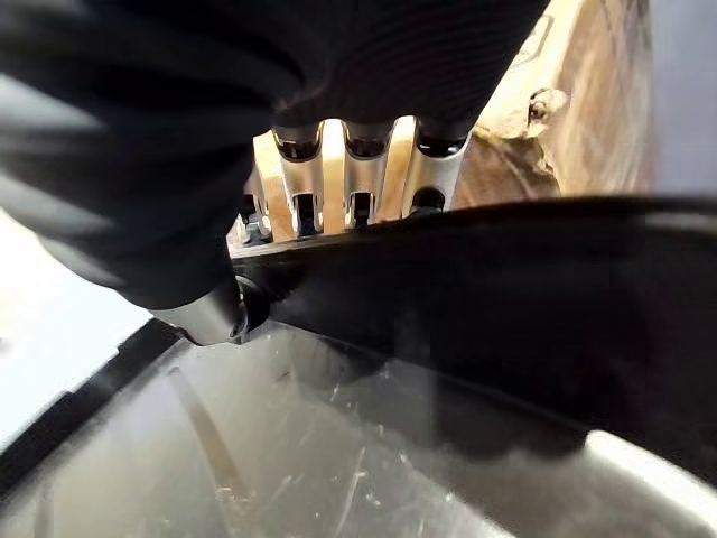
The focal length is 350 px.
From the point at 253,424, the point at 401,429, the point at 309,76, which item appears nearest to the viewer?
the point at 309,76

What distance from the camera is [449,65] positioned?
6.9 cm

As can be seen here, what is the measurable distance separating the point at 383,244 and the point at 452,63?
3.7 cm

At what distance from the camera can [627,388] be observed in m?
0.061

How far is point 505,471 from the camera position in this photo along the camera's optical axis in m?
0.072

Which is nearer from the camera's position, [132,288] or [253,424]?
[132,288]

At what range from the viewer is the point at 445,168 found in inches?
4.59

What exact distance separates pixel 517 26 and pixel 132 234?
3.07 inches

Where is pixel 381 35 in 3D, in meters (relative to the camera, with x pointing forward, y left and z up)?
(0.061, -0.007, 0.043)

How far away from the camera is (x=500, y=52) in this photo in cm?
6.8

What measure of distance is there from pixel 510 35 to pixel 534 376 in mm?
65

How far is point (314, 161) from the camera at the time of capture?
5.10 inches

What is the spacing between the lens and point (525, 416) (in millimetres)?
76

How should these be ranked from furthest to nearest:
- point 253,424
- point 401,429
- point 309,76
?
point 253,424 → point 401,429 → point 309,76

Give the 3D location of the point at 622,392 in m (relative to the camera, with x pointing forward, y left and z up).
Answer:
(0.063, -0.050, -0.019)

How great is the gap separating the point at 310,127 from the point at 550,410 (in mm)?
97

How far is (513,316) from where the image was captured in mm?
68

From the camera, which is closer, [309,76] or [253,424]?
[309,76]

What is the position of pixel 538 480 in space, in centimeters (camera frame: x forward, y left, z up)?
(6.8, -3.8, -3.7)

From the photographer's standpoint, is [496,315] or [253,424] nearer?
[496,315]

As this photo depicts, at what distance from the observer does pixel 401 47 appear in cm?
6.3

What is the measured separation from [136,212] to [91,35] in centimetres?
2.6
